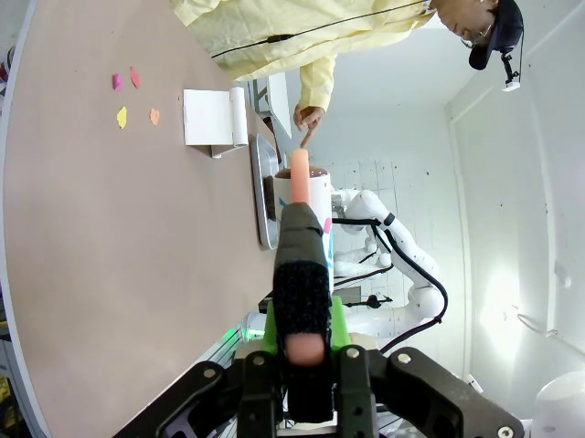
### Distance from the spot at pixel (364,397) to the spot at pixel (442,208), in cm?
roughly 394.6 cm

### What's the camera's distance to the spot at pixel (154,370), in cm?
roughly 36.5 cm

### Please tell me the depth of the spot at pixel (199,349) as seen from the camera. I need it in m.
roughly 0.499 m

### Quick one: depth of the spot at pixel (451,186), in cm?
roughly 361.3 cm

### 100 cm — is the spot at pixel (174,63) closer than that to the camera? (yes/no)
yes

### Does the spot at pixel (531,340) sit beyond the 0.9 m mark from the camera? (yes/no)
yes

